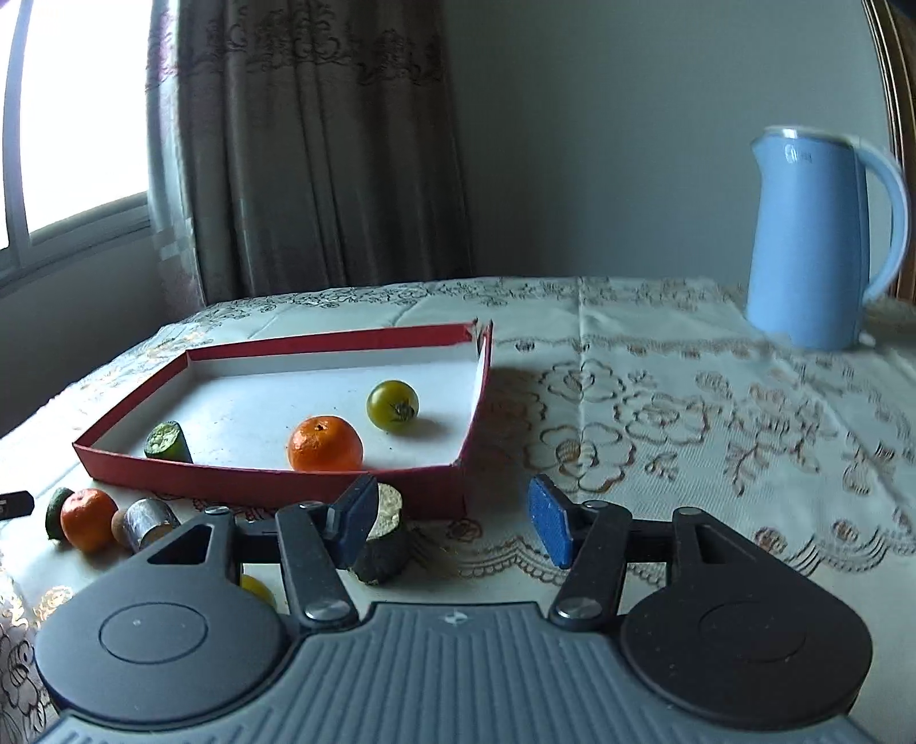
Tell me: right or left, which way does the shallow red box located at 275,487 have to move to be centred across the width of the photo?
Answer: right
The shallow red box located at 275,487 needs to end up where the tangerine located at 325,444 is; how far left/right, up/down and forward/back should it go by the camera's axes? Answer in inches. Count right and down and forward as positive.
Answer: [0.9, -0.8, 0.7]
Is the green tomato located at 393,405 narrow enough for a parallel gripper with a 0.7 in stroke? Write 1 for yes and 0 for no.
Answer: 0
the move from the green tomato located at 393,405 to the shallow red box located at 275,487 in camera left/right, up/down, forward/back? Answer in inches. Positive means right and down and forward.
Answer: [-2.2, 1.6, -2.5]
